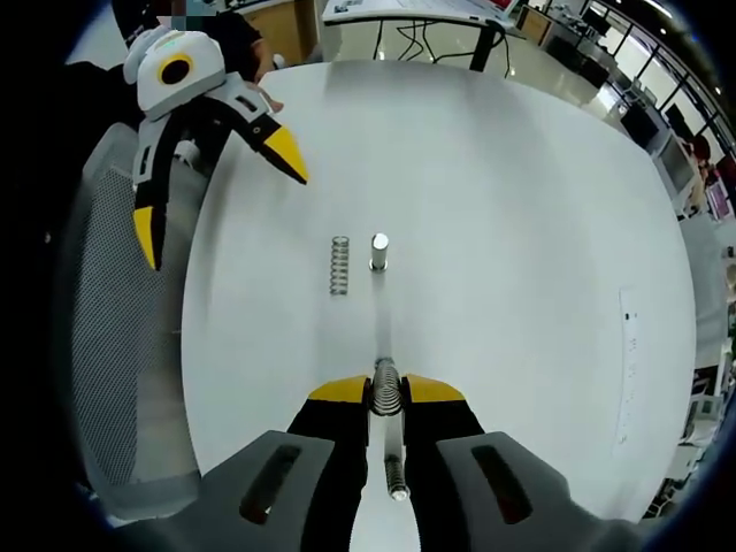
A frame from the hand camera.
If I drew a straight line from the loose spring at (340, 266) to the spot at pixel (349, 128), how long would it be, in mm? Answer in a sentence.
distance from the loose spring at (340, 266) to the spot at pixel (349, 128) is roughly 187 millimetres
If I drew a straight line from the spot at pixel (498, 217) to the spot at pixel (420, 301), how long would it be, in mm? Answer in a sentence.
distance from the spot at pixel (498, 217) to the spot at pixel (420, 301) is roughly 132 millimetres
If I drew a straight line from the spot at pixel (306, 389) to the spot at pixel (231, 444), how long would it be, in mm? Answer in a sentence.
distance from the spot at pixel (306, 389) to the spot at pixel (231, 444) is roughly 117 millimetres
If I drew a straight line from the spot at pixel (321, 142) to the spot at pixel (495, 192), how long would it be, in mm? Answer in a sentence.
distance from the spot at pixel (321, 142) to the spot at pixel (495, 192) is roughly 219 millimetres
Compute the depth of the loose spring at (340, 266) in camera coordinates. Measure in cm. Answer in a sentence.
Measured from the camera, the loose spring at (340, 266) is 22.4 centimetres away.
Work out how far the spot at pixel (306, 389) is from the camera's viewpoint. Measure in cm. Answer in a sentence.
The distance from the camera to the spot at pixel (306, 389) is 19.2 centimetres.
